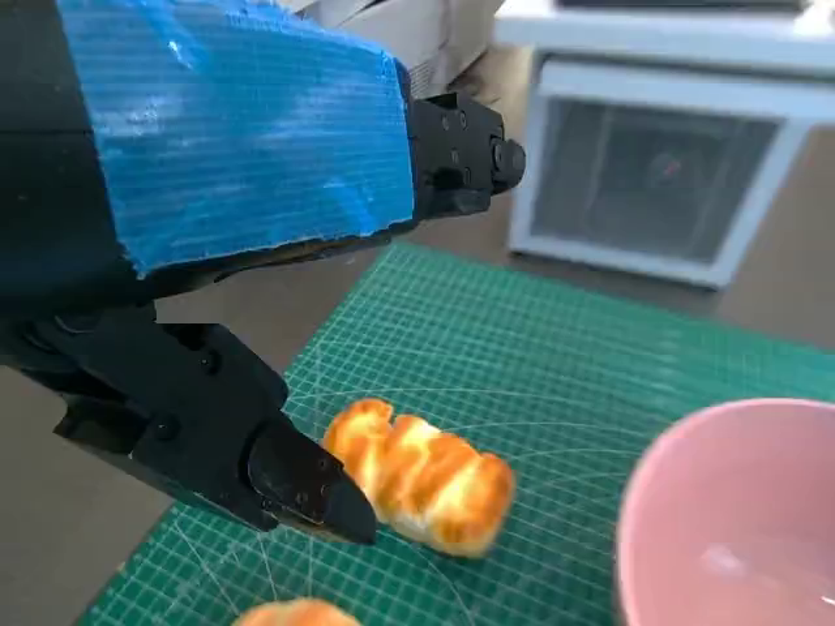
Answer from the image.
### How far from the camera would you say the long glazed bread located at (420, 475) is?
roughly 273 mm

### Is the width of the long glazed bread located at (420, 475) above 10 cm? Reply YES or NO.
NO

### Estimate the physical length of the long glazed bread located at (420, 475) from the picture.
roughly 110 mm

